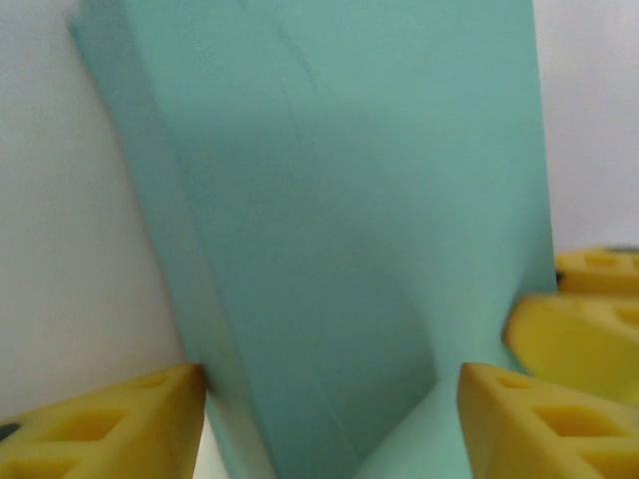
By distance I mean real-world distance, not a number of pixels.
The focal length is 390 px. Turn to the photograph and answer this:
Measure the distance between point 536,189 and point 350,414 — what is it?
3.26 inches

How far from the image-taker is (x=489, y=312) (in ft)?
0.36

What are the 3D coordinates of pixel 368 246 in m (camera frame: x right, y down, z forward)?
(0.011, 0.002, 0.081)

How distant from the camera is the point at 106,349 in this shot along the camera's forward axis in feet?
0.29

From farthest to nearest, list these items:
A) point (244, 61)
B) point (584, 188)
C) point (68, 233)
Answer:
point (584, 188)
point (68, 233)
point (244, 61)

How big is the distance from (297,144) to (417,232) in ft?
0.12

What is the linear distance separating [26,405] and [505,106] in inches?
5.30

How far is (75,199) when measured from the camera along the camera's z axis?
0.08 meters

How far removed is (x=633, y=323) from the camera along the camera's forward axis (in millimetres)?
93

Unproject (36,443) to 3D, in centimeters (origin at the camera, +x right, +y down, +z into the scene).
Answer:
(-4.3, 3.2, 6.0)

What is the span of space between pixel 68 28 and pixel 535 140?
0.12 meters

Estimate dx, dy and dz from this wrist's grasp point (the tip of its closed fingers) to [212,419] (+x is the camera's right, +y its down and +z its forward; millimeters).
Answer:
(-29, 13, 9)

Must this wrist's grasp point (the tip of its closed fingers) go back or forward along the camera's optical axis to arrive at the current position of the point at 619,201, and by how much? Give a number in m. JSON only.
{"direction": "forward", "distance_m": 0.153}

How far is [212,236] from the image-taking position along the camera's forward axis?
2.54 inches

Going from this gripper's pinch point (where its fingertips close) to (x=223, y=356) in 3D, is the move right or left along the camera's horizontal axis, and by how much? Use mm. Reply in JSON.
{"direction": "left", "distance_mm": 20}

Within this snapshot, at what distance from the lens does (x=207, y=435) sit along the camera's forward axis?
105 mm

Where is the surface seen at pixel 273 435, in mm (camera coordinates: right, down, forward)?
(-8, 38, 76)

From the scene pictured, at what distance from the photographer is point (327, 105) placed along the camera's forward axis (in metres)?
0.07

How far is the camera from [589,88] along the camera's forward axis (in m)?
0.21

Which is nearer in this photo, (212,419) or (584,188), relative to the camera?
(212,419)

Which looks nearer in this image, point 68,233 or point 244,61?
point 244,61

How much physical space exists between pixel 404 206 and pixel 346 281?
2.2 cm

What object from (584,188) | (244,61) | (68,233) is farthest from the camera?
(584,188)

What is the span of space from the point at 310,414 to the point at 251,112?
5.9cm

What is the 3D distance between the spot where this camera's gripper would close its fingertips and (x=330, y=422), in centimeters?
1.1

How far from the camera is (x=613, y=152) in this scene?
0.769 ft

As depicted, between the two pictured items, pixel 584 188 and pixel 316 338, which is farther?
pixel 584 188
